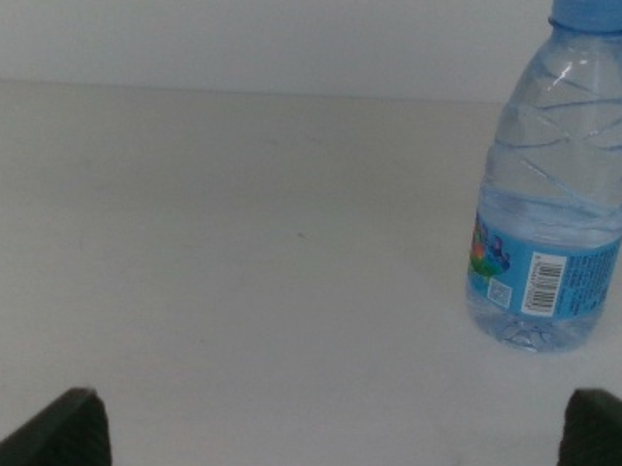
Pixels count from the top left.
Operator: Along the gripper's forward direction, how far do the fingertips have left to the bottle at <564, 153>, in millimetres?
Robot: 207 millimetres
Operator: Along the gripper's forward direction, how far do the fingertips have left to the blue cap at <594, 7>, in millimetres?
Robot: 201 millimetres
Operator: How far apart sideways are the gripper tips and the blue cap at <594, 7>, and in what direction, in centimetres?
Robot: right 10.5 centimetres
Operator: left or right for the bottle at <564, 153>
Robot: right
